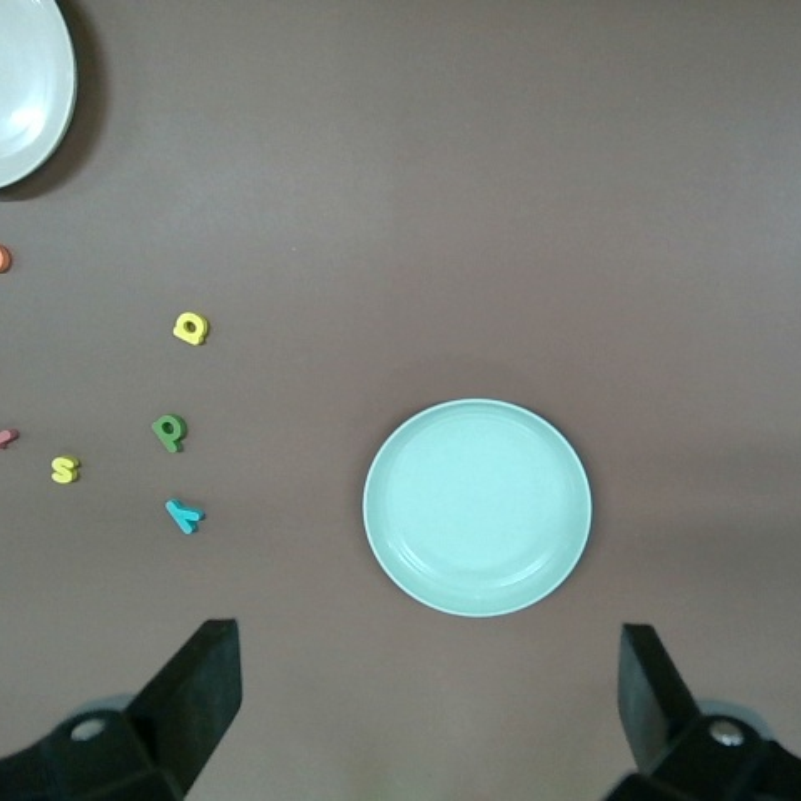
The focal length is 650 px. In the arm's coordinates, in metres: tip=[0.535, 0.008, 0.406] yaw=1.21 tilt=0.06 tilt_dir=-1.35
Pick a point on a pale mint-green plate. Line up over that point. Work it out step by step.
Pale mint-green plate: at (476, 499)
Where the gripper would land: (483, 405)
Error right in the image ≈ -0.009 m
Error up in the image ≈ -0.090 m
Image right, in the arm's axes = (cos(yaw), sin(yaw)) = (cos(1.21), sin(1.21)) = (0.353, 0.936)
Image up, in the arm's axes = (-sin(yaw), cos(yaw)) = (-0.936, 0.353)
Move = error right × image right + error up × image up = -0.009 × (0.353, 0.936) + (-0.090) × (-0.936, 0.353) = (0.081, -0.040) m
Goal = tip + move = (0.535, 0.008) + (0.081, -0.040) = (0.616, -0.032) m
Length of the move = √(0.081² + (-0.040)²) = 0.090 m
Lined up before the move (within 0.02 m)? 0.090 ≥ 0.02, so no
